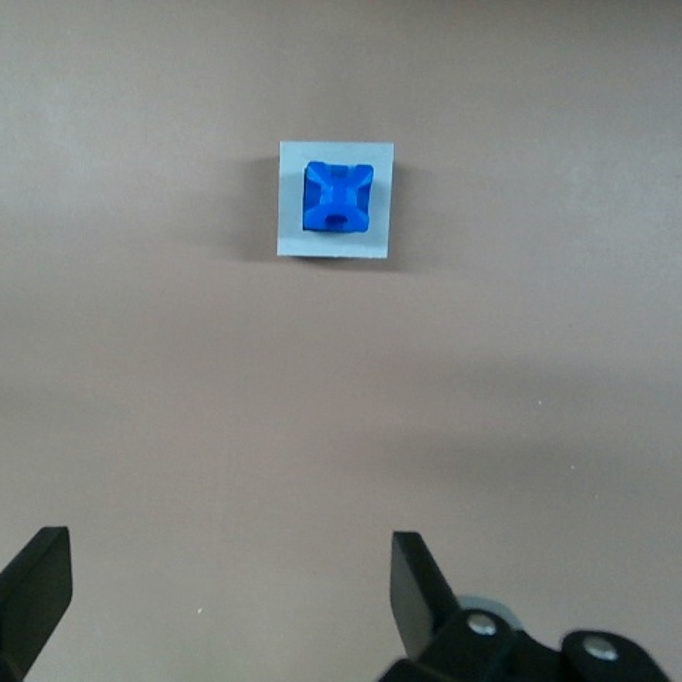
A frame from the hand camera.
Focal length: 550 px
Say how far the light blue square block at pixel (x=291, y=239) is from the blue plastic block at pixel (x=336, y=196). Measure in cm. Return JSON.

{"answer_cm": 5.4}

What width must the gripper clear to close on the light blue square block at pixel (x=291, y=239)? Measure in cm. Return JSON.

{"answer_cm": 9.0}

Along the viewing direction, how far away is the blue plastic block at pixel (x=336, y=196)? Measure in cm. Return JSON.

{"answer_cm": 41.6}

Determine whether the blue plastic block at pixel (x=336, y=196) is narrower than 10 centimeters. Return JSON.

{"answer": true}

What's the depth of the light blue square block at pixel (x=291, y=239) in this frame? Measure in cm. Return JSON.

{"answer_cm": 45.1}

